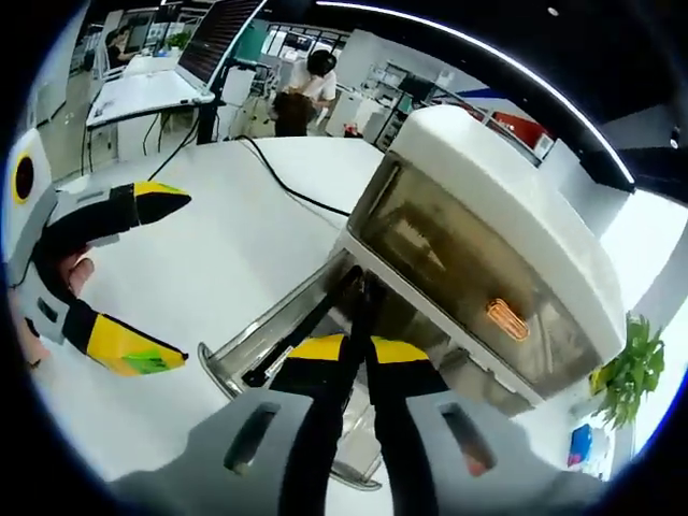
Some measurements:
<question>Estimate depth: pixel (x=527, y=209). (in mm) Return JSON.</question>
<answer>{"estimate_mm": 83}</answer>
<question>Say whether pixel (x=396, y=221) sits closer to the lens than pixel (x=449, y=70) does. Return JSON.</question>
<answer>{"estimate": true}</answer>
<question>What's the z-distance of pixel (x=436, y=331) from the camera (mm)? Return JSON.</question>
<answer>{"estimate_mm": 137}</answer>
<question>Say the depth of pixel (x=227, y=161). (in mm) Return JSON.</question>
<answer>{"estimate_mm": 390}</answer>
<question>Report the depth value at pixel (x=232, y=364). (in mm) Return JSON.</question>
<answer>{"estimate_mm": 113}</answer>
